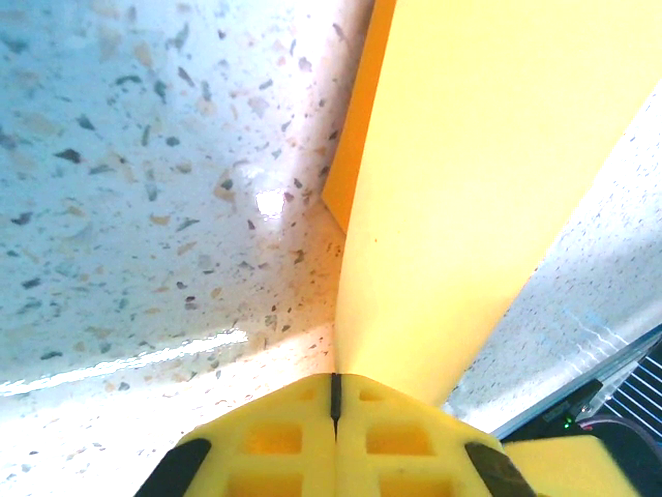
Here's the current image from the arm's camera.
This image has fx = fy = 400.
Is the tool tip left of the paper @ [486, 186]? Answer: Yes
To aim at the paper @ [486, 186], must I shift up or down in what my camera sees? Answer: up
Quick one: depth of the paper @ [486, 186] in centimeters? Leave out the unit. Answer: 10.5
